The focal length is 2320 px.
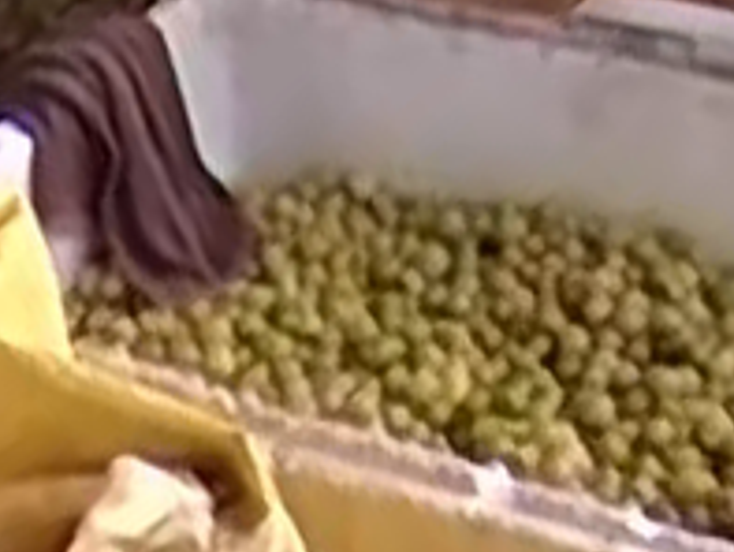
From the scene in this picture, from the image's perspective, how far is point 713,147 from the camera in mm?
1208

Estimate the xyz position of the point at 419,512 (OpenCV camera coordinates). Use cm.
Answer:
(2.0, 9.0, 89.5)

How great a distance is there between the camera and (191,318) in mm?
1156

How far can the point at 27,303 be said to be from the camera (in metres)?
0.845

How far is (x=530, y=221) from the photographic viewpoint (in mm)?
1214

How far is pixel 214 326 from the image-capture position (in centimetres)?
115.0

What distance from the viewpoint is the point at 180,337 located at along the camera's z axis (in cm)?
114.5

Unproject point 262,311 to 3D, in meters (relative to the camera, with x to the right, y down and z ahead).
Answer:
(-0.052, 0.017, 1.155)

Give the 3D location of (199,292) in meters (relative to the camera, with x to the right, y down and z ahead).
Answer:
(-0.084, 0.008, 1.172)

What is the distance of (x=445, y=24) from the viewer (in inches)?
49.35

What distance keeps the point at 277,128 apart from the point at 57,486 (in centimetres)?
61.5

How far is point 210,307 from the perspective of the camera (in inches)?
45.81

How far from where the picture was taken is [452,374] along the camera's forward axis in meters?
1.101
